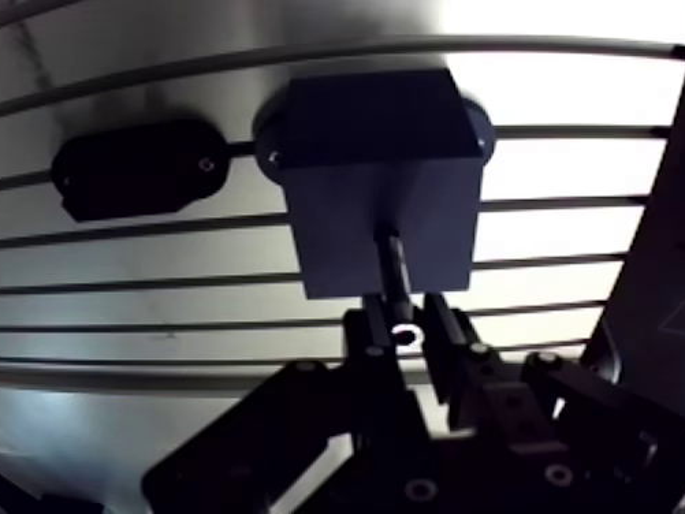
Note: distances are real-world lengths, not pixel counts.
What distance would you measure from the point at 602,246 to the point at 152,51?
0.288 m

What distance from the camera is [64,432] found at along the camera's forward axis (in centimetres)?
51.6

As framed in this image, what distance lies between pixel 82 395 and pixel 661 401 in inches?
122.09

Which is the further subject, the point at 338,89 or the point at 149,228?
the point at 149,228

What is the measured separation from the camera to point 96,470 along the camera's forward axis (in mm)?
602

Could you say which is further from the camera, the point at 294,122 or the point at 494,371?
the point at 294,122

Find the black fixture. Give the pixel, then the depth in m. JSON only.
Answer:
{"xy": [137, 166], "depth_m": 0.250}

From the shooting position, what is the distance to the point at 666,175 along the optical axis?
1.434 metres

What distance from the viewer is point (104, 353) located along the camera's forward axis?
0.405 m

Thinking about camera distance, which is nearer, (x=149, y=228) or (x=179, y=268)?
(x=149, y=228)

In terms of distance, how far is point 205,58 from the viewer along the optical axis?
9.09 inches

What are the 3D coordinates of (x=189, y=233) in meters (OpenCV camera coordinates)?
(-0.091, -0.014, 0.305)

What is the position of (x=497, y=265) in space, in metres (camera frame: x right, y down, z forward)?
(0.100, 0.006, 0.330)

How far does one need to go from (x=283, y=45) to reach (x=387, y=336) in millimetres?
143

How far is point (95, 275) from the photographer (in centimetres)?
33.3

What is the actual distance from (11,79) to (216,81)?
11.2cm

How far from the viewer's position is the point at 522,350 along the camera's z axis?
0.399 m

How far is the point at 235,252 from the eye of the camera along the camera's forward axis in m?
0.317
